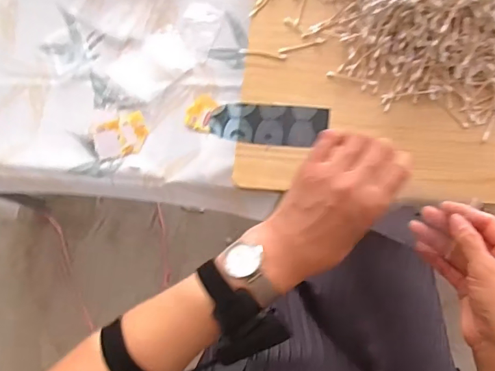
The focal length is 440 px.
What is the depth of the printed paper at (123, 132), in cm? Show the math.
Endpoints: (91, 135), (148, 135)
Real size ~ 9.6 cm
Size in pixels = 148 - 91 = 57 px
Distance from the camera = focal length * real size / size in pixels = 440 * 9.6 / 57 = 74.1 cm
